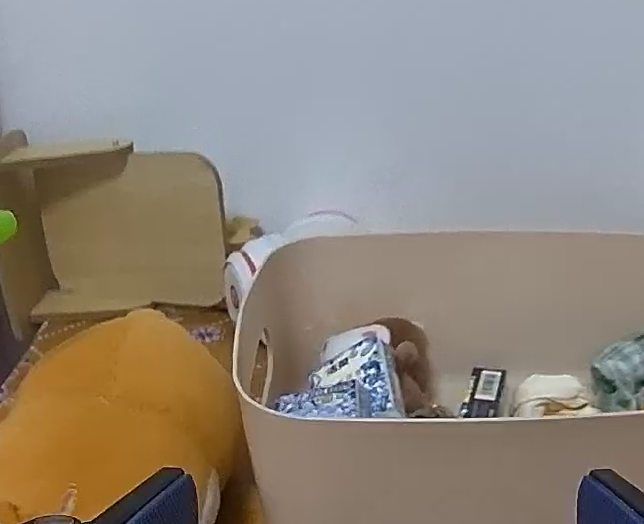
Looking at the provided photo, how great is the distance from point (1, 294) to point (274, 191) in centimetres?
26.2

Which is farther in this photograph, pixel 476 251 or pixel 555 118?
pixel 555 118

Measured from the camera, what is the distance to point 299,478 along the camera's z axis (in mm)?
314

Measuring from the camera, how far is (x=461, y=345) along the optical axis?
49.6 cm

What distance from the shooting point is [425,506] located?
0.31m

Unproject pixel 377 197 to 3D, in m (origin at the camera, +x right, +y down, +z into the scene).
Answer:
(0.048, -0.057, 0.647)

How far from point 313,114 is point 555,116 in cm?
20.6

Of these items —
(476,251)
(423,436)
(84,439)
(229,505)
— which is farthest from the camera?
(476,251)

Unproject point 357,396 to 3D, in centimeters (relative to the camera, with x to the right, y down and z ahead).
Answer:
(1.7, 6.4, 35.3)

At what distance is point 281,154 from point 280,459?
372mm

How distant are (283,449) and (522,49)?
16.54 inches

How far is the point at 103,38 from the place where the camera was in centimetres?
60.6

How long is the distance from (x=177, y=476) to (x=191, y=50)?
52.6 cm

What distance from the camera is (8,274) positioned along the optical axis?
601mm

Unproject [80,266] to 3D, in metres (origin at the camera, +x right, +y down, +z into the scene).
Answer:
(-0.218, 0.003, 0.647)

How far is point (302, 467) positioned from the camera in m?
0.31

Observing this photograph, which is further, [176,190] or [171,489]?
[176,190]

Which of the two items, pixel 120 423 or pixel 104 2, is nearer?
pixel 120 423

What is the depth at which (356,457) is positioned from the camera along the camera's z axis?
30.2 centimetres

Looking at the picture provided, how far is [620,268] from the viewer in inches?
18.51

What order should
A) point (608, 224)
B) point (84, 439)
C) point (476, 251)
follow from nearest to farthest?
point (84, 439) < point (476, 251) < point (608, 224)

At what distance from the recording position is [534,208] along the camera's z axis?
64.0 cm

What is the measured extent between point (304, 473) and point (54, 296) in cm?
42.2
